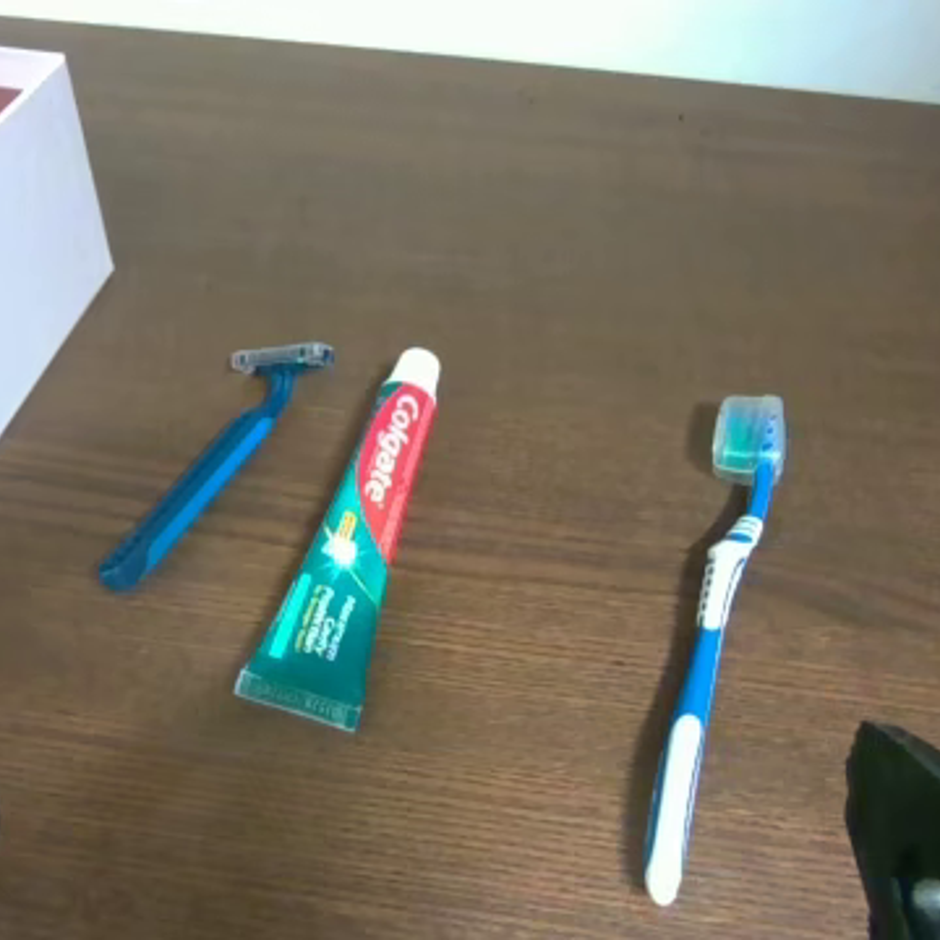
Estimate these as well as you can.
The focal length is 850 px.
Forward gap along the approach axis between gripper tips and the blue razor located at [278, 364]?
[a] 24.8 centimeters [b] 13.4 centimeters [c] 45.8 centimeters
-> a
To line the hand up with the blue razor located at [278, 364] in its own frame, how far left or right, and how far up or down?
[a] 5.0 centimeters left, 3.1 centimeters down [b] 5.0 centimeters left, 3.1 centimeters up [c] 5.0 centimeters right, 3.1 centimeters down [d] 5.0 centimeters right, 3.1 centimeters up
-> a
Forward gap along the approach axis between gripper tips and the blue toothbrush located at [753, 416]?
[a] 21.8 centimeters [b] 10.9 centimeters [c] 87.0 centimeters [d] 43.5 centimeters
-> a
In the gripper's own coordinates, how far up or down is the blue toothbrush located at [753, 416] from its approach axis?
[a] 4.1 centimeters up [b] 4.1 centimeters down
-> b
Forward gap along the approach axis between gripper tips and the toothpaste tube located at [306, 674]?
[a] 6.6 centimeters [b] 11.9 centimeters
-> b
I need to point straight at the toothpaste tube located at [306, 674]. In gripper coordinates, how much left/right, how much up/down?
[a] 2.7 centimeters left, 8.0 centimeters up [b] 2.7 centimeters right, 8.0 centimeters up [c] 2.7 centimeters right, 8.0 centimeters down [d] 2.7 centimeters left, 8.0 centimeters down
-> d
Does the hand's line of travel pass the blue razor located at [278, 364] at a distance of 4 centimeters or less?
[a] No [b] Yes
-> a
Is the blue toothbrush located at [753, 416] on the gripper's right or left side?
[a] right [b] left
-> a
